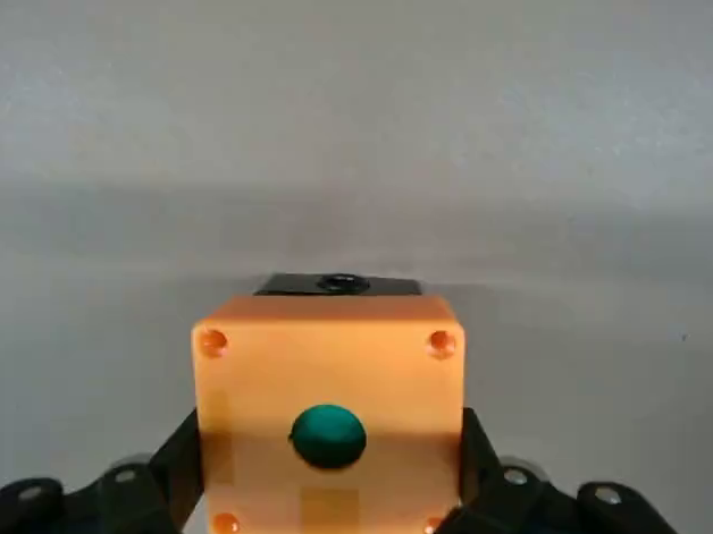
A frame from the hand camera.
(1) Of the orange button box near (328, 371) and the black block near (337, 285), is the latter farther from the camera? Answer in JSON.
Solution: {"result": true}
